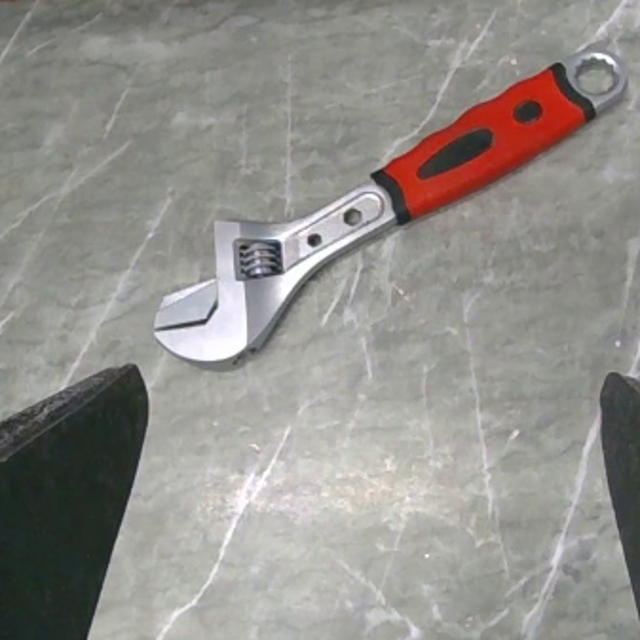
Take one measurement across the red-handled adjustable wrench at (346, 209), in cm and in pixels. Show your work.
True size: about 23.6 cm
Endpoints: (158, 339), (568, 58)
Apparent size = sqrt((568 - 158)^2 + (339 - 58)^2) = 497 px
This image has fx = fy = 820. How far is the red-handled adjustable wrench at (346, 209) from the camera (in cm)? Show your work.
Depth = focal length * true size / apparent size = 820 * 23.6 / 497 = 38.9 cm
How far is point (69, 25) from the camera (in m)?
0.441
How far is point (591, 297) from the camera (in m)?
0.377
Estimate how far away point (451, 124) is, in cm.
40.8
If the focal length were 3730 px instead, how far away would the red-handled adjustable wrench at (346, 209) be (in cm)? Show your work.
Depth = focal length * true size / apparent size = 3730 * 23.6 / 497 = 177.1 cm
